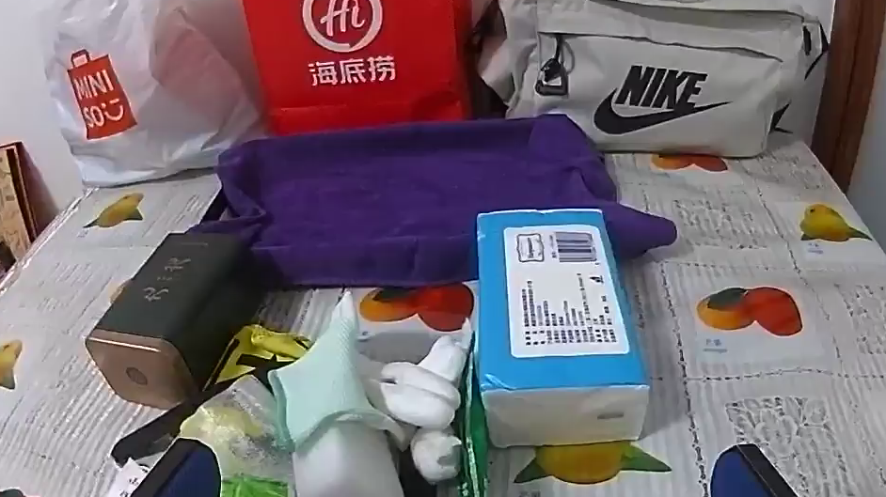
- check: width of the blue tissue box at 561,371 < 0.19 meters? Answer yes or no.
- Yes.
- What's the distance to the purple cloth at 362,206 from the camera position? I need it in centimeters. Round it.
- Approximately 53 centimeters.
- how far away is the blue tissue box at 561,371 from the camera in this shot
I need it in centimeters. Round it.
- I'd say 29 centimeters.
